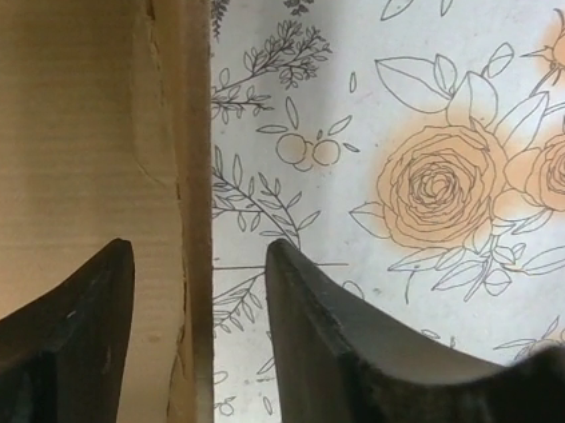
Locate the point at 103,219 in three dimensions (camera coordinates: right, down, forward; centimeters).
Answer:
(-5.4, 0.2, 16.9)

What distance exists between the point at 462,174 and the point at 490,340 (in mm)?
64

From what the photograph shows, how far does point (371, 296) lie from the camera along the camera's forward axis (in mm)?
197

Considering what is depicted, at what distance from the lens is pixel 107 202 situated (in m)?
0.167

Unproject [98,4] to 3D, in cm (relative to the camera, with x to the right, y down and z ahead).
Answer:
(-4.9, -5.5, 14.6)

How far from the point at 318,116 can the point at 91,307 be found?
96 millimetres

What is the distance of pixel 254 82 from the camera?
0.530ft

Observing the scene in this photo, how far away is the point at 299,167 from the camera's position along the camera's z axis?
17.4cm

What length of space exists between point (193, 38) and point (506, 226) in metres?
0.122

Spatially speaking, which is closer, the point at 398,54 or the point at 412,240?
the point at 398,54

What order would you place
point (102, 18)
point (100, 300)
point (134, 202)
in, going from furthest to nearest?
point (134, 202) → point (102, 18) → point (100, 300)

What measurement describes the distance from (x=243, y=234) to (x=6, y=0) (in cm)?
9.5

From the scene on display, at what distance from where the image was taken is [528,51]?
172 millimetres

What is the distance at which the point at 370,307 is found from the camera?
0.100 metres

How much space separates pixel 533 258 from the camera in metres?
0.201

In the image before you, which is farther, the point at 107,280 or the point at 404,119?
the point at 404,119

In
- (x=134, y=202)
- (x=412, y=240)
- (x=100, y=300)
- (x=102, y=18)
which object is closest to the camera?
(x=100, y=300)

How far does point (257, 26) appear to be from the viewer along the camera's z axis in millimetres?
156

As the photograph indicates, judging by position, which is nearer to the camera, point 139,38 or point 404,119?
point 139,38

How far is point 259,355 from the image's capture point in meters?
0.199

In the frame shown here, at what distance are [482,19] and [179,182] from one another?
97 millimetres

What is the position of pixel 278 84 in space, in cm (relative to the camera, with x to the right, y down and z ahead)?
(-0.2, -3.6, 16.3)
